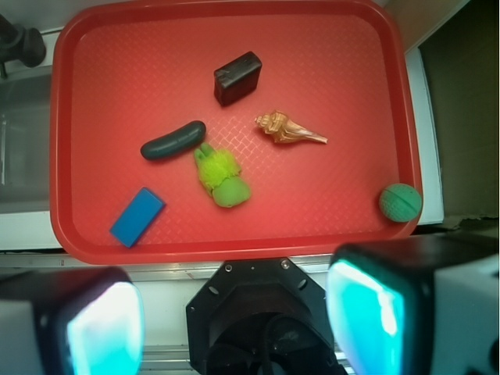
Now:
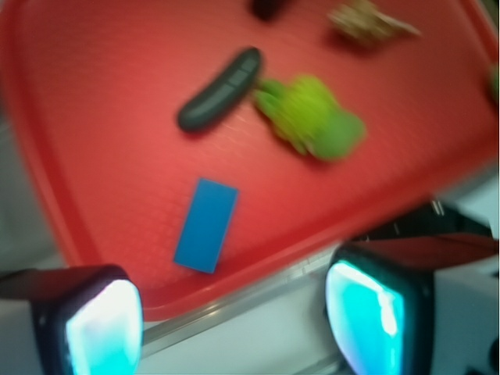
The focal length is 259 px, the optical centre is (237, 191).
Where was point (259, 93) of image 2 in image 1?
[198, 150]
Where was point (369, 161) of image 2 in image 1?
[256, 216]
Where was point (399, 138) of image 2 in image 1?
[283, 208]
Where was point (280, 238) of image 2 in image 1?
[179, 243]
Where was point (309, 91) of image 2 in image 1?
[221, 160]
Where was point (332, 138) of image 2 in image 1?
[223, 193]
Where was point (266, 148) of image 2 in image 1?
[192, 185]
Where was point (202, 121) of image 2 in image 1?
[157, 155]
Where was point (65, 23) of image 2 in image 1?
[103, 64]
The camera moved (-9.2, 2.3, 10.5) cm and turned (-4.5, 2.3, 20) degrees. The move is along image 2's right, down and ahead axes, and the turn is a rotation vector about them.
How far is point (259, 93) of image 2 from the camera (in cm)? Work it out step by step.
Match in image 1: (198, 150)
Lens distortion: small
With the camera's turn undone = (198, 150) rotated by (4.5, -2.3, -20) degrees = (171, 147)
Disparity in x = 171 - 259 = -88 px
Pixels from centre = 171 - 237 = -66 px
Depth = (focal length * move right - pixels from centre * move ahead) / disparity = (259 * (-9.2) - (-66) * 10.5) / (-88) = (-2382.8 - (-693)) / (-88) = -1689.8 / (-88) = 19.2 cm
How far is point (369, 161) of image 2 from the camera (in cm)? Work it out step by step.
Match in image 1: (256, 216)
Lens distortion: small
With the camera's turn undone = (256, 216) rotated by (4.5, -2.3, -20) degrees = (250, 190)
Disparity in x = 250 - 369 = -119 px
Pixels from centre = 250 - 237 = 13 px
Depth = (focal length * move right - pixels from centre * move ahead) / disparity = (259 * (-9.2) - 13 * 10.5) / (-119) = (-2382.8 - 136.5) / (-119) = -2519.3 / (-119) = 21.2 cm
